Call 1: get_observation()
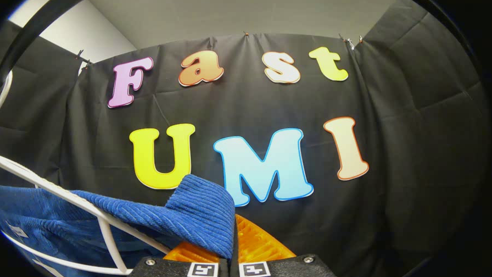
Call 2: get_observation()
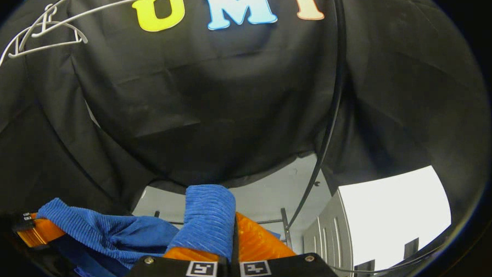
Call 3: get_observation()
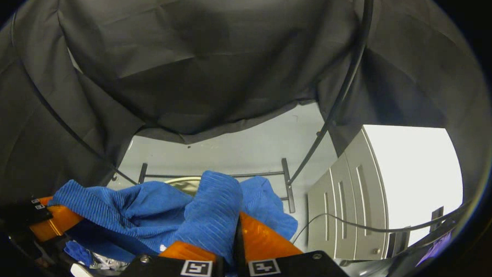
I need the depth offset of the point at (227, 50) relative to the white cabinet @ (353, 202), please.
32.1 centimetres

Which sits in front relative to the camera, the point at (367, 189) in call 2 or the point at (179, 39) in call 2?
the point at (367, 189) in call 2

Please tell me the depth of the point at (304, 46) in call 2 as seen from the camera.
77.8 centimetres

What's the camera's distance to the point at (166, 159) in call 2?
99.2 centimetres

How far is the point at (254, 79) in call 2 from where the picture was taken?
83.5 centimetres

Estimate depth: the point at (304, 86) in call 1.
75.8 centimetres

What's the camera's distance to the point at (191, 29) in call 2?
65.8 centimetres

